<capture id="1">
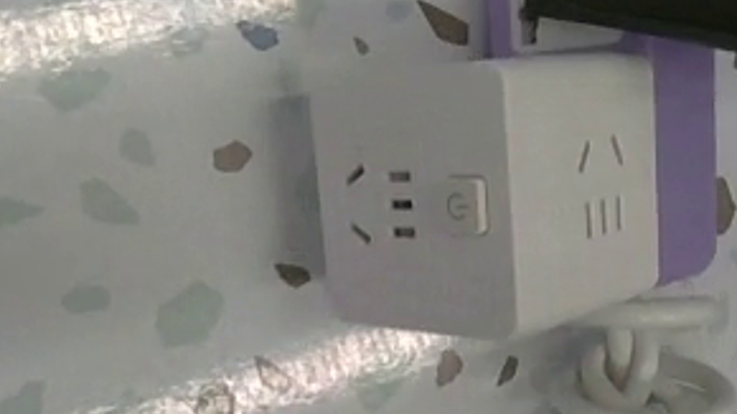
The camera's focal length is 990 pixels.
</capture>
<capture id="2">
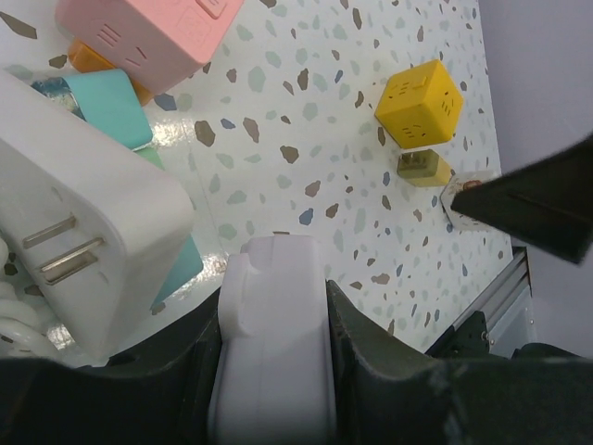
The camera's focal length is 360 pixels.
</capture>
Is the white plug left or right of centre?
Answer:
left
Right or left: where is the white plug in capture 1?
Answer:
right
